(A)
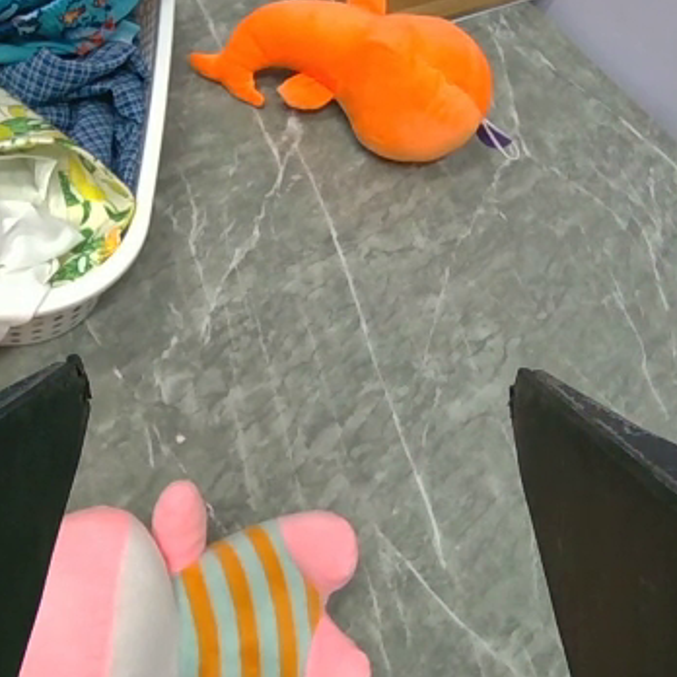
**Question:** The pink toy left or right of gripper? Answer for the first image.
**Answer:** Left

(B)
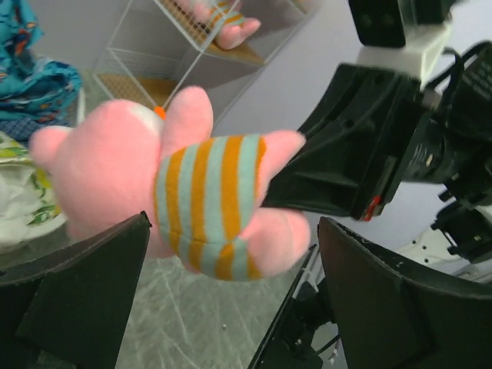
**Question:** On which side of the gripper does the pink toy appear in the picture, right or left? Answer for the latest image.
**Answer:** Left

